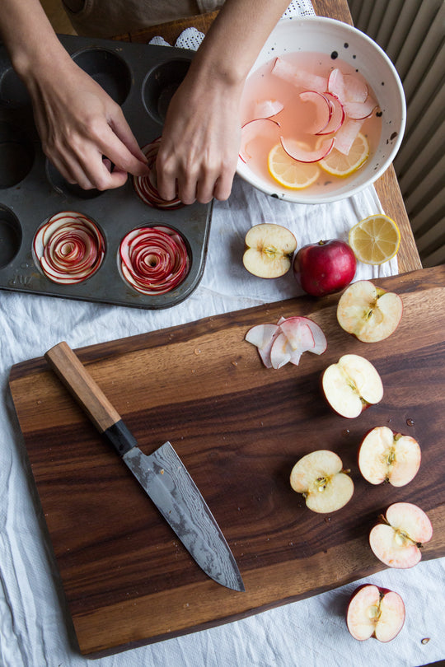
The chef's knife — real length? Report lengths in millimetres. Leave out the unit.
306
Hey, how wide's the red apple @ (325, 267)? Report lengths in millimetres. Leave out the unit.
64
how wide is the apple half with seeds @ (369, 311), more than 30 millimeters? True or false?
true
To pick up the chef's knife, how wide is it across? Report lengths in millimetres. Leave out the unit.
44
Determine the physical width of the white ceramic bowl. Report lengths in millimetres. Leave out the unit.
180
What depth would a depth sensor at the camera report for the apple half with seeds @ (369, 311)? Report lengths in millimetres. Leave out the unit.
706
